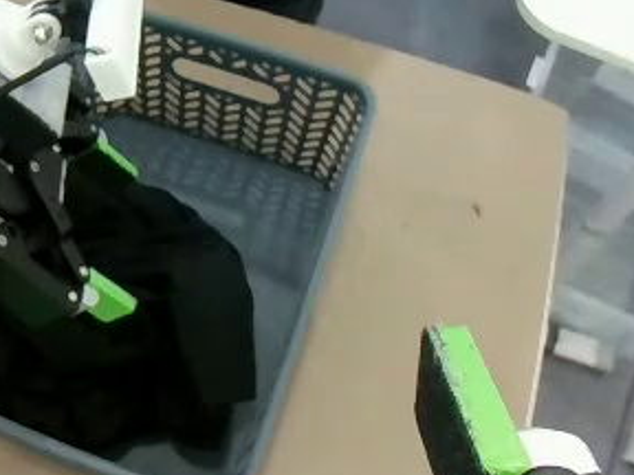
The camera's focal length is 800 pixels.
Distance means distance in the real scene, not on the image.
dist the spot at x=267, y=179 to the spot at x=144, y=115 = 0.114 m.
the spot at x=201, y=304 / the spot at x=588, y=350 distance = 1.382 m.
farther one between the spot at x=243, y=412 and the spot at x=483, y=210 = The spot at x=483, y=210.
